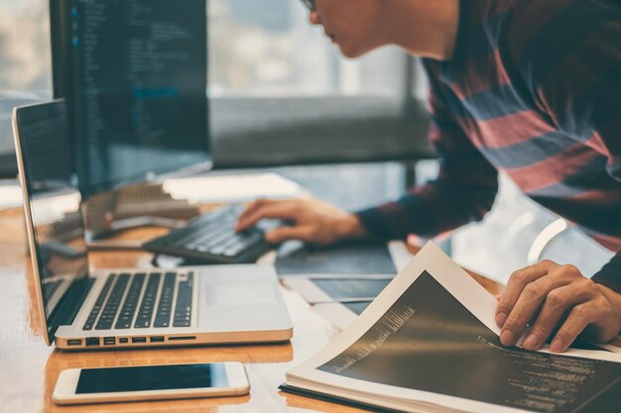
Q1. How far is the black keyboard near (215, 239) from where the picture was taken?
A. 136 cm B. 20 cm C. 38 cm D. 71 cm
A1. A.

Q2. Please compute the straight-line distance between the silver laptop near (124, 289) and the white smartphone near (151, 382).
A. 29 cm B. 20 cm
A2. B.

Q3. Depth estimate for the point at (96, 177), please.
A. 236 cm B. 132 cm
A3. B.

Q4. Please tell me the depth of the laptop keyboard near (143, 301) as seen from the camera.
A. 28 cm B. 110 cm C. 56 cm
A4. B.

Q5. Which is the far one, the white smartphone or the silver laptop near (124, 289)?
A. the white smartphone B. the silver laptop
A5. B.

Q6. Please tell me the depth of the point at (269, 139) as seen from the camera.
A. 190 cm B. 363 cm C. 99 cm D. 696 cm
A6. A.

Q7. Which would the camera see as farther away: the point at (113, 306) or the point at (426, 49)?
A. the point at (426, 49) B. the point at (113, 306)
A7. A.

